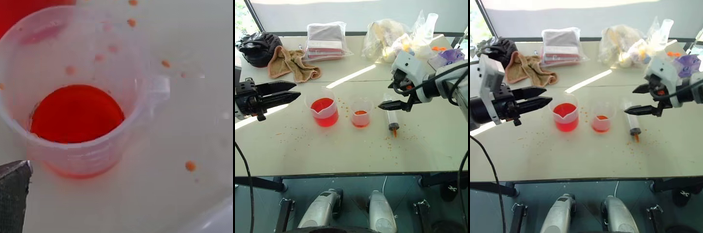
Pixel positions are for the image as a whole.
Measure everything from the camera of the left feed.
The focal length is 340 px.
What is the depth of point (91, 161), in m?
0.213
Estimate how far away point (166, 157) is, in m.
0.237
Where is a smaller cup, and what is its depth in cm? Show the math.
Position in the image: (75, 112)
Endpoints: (29, 15), (122, 154)
Span in the image = sqrt((122 - 29)**2 + (154 - 15)**2) = 167 px
Actual span ~ 10.2 cm
Depth = focal length * actual span / span in the image = 340 * 10.2 / 167 = 20.8 cm
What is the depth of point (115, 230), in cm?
21.4
